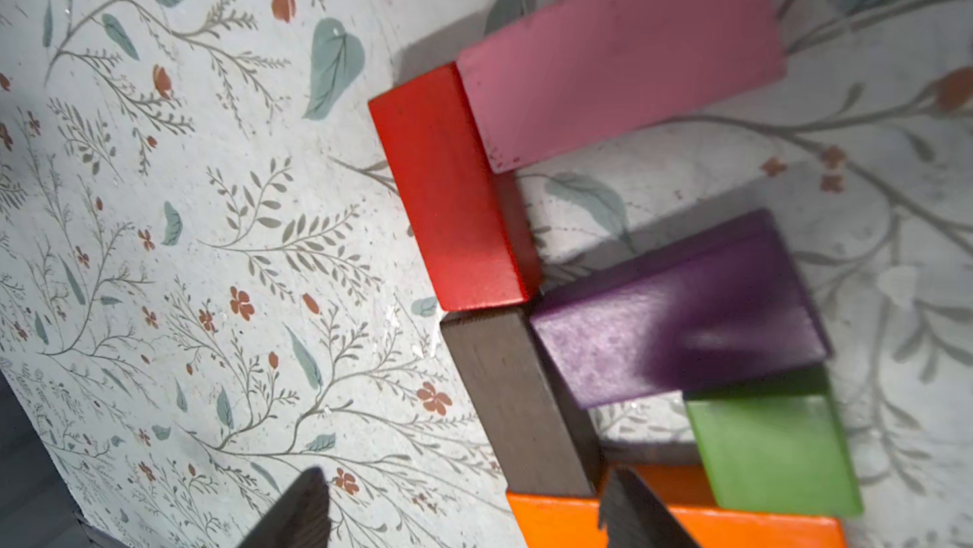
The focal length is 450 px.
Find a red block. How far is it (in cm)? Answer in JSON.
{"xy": [463, 203], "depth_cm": 11.8}
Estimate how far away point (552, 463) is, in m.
0.136
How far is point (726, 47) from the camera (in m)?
0.080
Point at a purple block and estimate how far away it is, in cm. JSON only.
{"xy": [700, 316], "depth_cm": 10.1}
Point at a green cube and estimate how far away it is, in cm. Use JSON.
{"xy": [766, 426], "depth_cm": 10.2}
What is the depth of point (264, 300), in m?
0.201
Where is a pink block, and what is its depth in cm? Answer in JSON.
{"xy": [661, 38], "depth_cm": 8.4}
